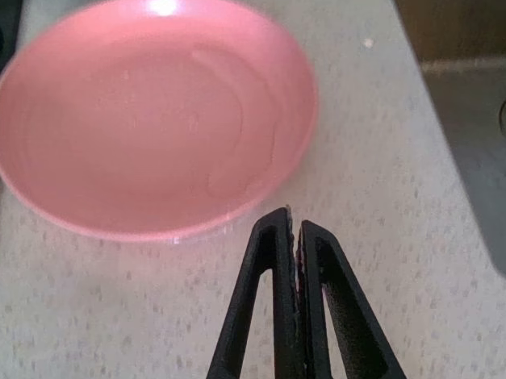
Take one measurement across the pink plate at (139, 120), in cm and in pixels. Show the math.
Physical size ≈ 20.5 cm
Edges: (0, 176), (305, 55)
Apparent size = √((305 - 0)² + (176 - 55)²) = 328 px
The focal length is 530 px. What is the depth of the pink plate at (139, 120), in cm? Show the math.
Depth = focal length · physical size / apparent size = 530 · 20.5 / 328 = 33.1 cm
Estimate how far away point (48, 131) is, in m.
0.34
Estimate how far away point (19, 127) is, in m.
0.34
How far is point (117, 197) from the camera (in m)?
0.32
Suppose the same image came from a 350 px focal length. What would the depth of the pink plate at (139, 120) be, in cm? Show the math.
Depth = focal length · physical size / apparent size = 350 · 20.5 / 328 = 21.9 cm
